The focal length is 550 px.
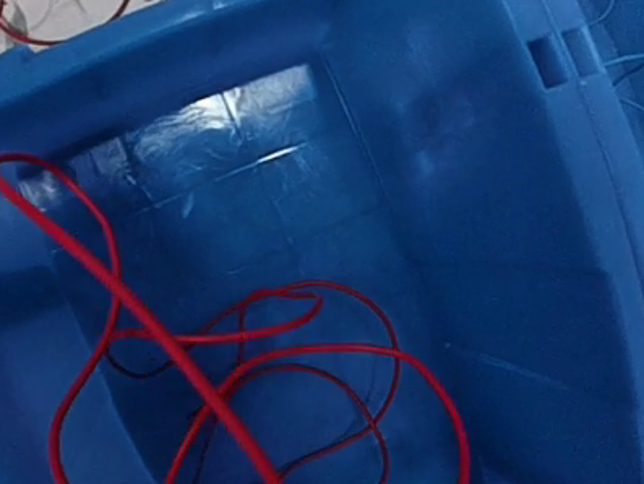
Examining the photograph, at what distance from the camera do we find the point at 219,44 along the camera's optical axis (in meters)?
0.167

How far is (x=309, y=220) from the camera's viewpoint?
0.207 m

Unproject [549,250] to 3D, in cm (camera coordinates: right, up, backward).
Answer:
(5.6, -0.2, -12.9)

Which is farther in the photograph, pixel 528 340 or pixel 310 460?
pixel 310 460

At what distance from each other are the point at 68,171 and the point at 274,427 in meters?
0.123

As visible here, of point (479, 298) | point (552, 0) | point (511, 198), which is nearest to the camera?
point (552, 0)

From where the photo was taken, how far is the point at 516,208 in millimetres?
136

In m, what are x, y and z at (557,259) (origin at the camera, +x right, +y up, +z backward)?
(0.057, -0.004, -0.127)

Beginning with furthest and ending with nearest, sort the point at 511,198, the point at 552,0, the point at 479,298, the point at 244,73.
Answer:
the point at 244,73 > the point at 479,298 > the point at 511,198 > the point at 552,0

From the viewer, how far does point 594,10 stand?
0.772 ft

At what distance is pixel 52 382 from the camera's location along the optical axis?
0.136 metres

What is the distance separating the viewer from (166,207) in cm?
19.5

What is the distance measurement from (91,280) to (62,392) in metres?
0.056

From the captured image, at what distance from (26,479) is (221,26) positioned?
5.20 inches

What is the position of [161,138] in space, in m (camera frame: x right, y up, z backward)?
(-0.058, 0.038, -0.194)

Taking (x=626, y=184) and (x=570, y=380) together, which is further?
(x=570, y=380)

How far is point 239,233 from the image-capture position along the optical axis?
20.1 cm

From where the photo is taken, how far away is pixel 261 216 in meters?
0.203

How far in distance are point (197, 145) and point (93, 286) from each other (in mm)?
64

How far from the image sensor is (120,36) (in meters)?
0.141

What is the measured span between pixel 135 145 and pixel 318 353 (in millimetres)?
103

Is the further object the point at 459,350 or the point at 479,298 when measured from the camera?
the point at 459,350

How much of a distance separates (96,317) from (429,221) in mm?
123
